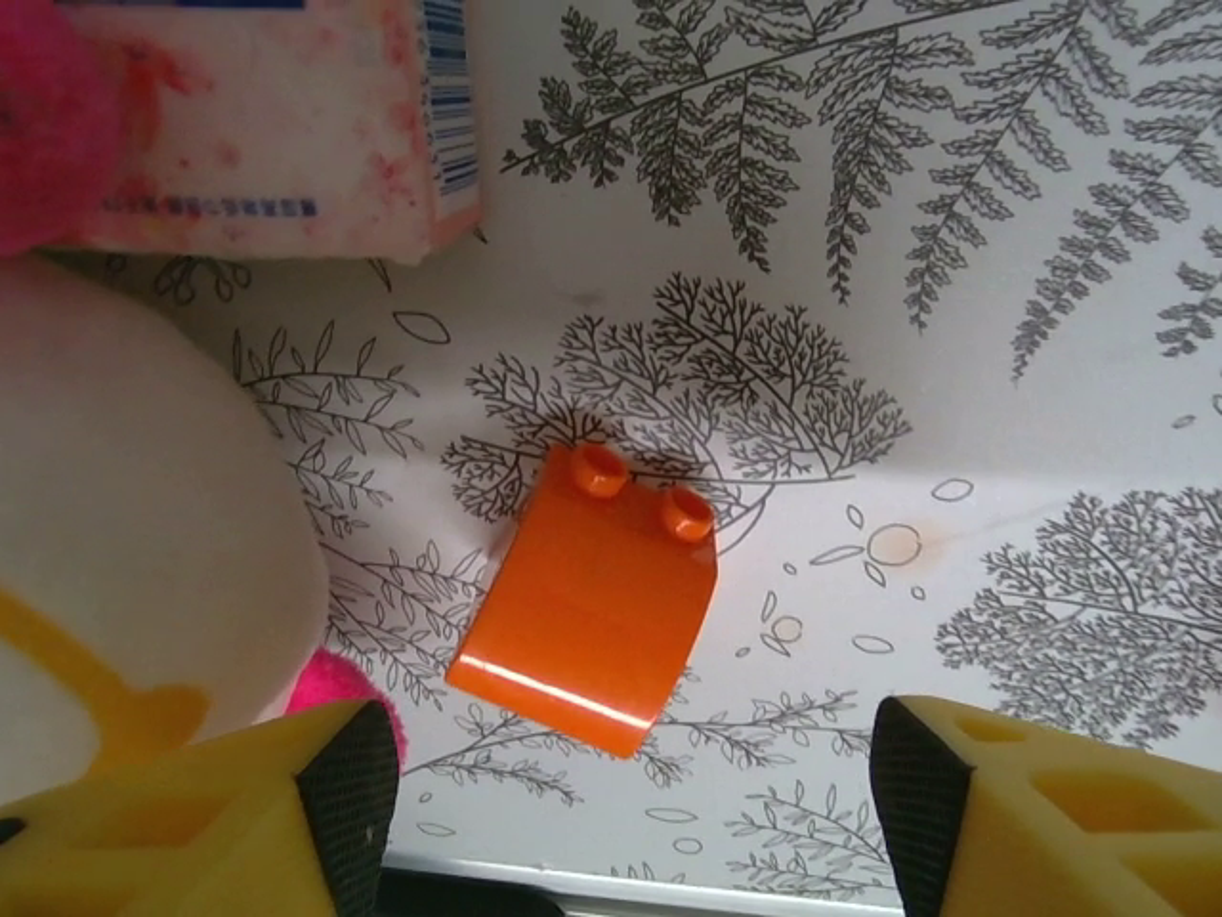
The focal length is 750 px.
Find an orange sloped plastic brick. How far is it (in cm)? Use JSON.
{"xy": [589, 621], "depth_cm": 11.0}
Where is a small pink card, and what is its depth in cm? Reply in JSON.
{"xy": [268, 134], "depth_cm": 7.9}
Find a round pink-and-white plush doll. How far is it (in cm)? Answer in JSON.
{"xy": [134, 554], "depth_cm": 8.1}
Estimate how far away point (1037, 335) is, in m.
0.11
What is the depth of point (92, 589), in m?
0.08
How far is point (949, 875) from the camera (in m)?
0.07
